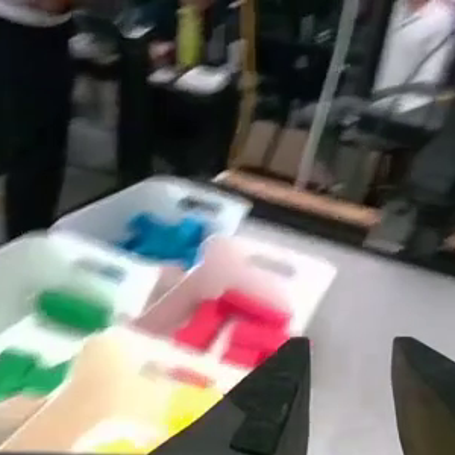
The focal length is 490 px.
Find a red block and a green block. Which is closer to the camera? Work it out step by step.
Red block: at (237, 302), depth: about 51.3 cm
Green block: at (82, 313), depth: about 45.9 cm
Comparison: 45.9 < 51.3
Closer to the camera: green block
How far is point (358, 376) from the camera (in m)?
0.49
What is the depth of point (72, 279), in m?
0.47
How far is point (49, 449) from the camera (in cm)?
33.5
